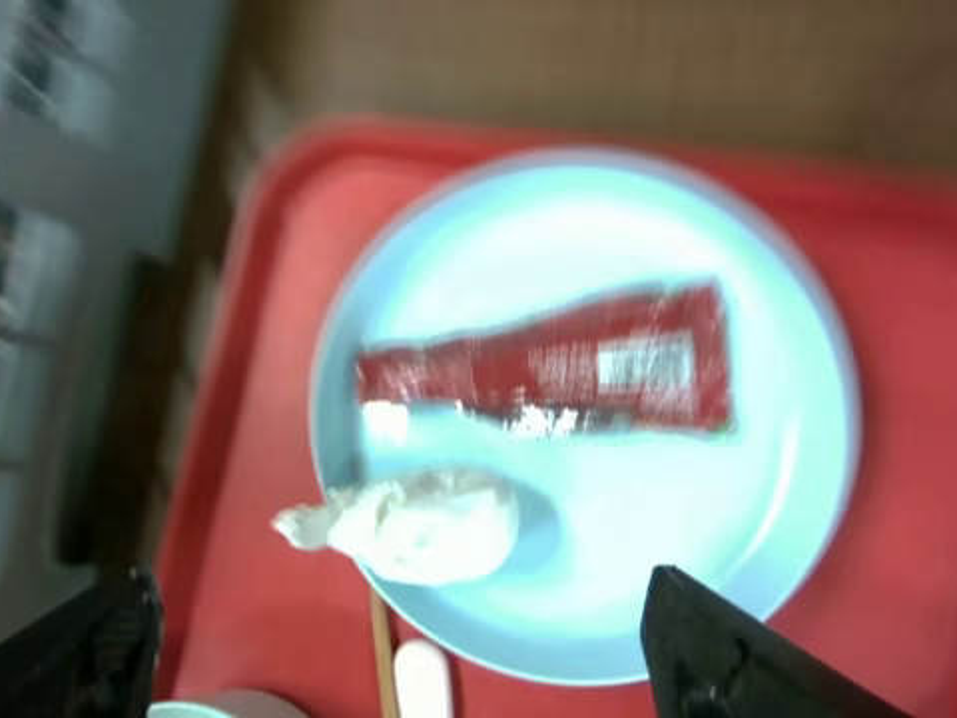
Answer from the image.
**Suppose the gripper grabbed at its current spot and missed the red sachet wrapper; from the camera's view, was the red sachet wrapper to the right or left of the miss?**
right

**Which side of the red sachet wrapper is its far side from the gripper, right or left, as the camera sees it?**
right

